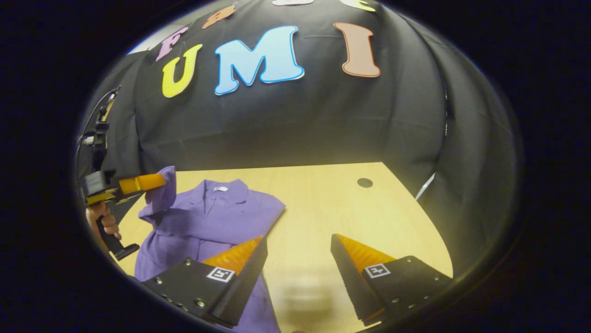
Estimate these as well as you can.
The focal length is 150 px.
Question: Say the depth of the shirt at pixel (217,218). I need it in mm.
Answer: ~340 mm

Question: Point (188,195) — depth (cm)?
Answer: ~42.7 cm

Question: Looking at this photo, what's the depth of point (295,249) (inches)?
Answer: ~10.3 in

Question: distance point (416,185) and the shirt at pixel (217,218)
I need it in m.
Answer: ~0.774 m

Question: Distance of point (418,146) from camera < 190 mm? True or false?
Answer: False

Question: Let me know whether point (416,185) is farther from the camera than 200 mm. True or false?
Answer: True

